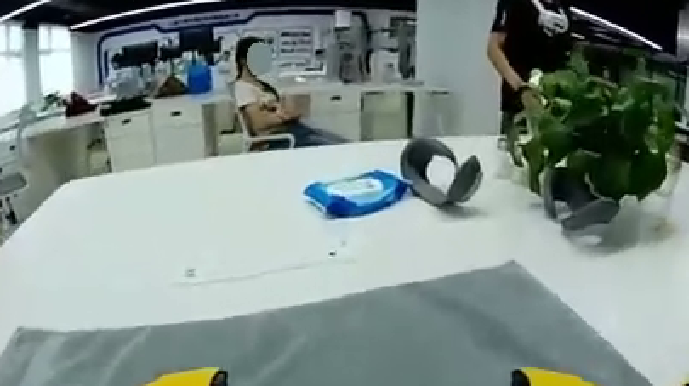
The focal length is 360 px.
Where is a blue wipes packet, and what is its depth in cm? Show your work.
Position in the image: (364, 194)
Edges: (314, 204), (407, 184)
Apparent size = √((407 - 314)² + (204 - 184)²) = 95 px
Real size ≈ 18.3 cm
Distance from the camera = focal length × real size / apparent size = 360 × 18.3 / 95 = 69.3 cm
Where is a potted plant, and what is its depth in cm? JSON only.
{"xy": [594, 152], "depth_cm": 58.2}
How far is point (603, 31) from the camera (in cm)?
457.7
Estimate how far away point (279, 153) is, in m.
0.977
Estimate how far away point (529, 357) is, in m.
0.327
